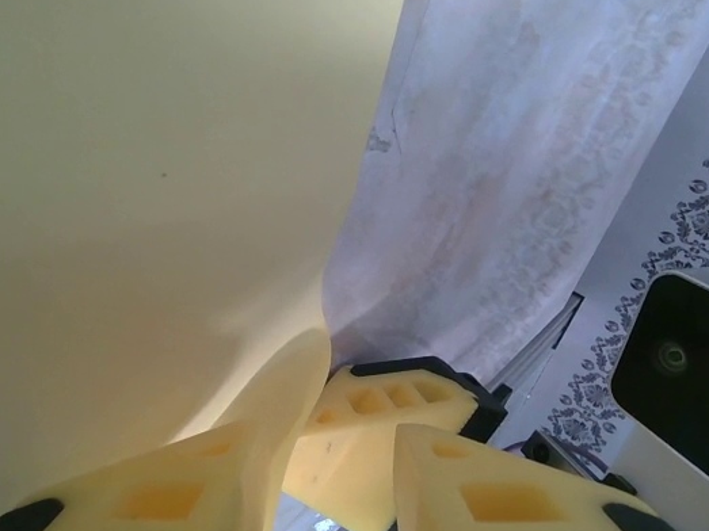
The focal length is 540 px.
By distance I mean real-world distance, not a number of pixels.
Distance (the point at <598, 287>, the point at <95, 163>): 639 mm
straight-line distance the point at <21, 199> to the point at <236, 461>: 44 mm
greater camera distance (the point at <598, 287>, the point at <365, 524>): The point at <598, 287>
